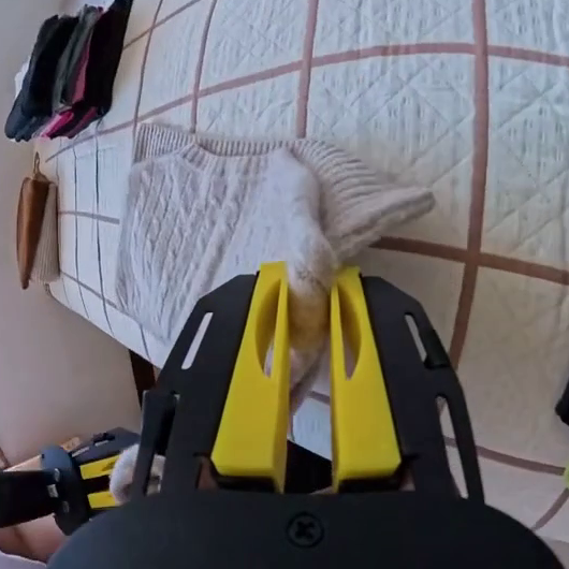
### Along the viewing direction, how far away is the surface at (x=377, y=418) in inches?
2.5

### Is the surface at (x=248, y=147) in front of the surface at (x=526, y=421), as seen from the camera?
no

### Guess how far the surface at (x=178, y=75) is from the lens. I need it in inches.
15.1

